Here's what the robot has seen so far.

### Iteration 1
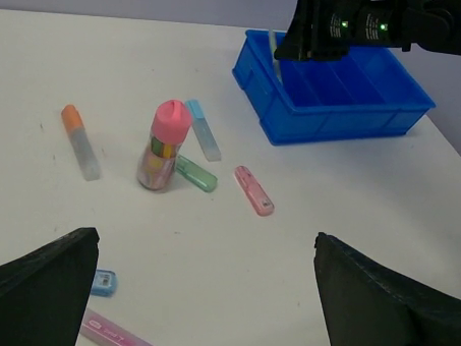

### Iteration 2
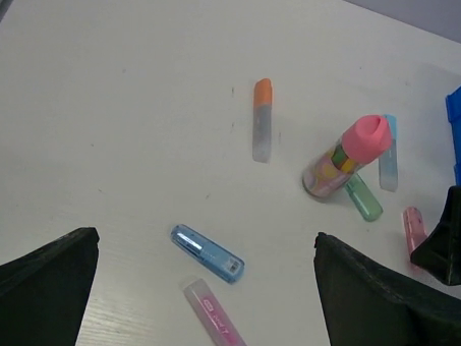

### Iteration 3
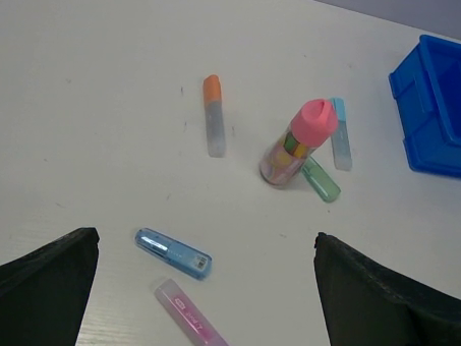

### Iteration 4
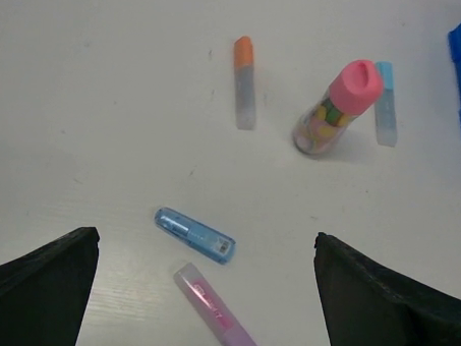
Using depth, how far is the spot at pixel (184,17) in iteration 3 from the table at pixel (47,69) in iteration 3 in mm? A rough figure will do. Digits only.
219
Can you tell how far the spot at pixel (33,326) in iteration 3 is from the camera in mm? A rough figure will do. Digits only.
97
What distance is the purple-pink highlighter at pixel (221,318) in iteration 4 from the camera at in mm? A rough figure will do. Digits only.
364
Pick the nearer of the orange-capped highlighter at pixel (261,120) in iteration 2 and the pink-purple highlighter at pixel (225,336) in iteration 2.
pink-purple highlighter
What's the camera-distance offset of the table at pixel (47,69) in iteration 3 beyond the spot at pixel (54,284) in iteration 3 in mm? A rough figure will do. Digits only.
381
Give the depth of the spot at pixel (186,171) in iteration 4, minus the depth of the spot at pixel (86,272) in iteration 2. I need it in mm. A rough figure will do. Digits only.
291
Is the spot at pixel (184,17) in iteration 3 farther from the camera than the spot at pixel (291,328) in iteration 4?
yes
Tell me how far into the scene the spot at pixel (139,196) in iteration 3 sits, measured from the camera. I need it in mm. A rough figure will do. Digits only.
445
